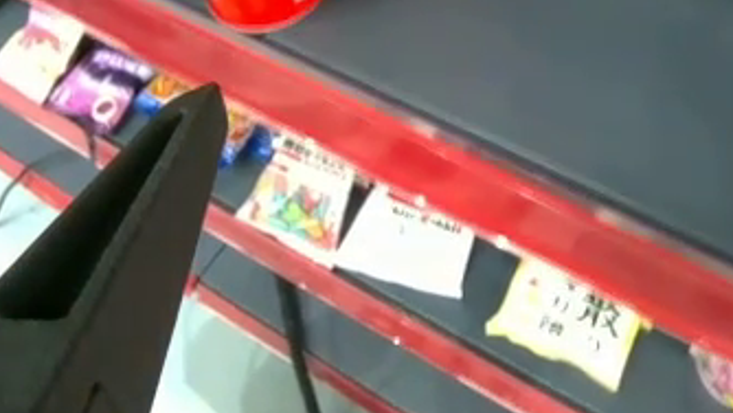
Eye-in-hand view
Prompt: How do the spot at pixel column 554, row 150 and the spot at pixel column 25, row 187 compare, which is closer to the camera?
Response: The spot at pixel column 554, row 150.

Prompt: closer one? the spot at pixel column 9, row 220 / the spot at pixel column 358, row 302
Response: The spot at pixel column 358, row 302.

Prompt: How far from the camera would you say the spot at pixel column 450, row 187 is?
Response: 327 mm.

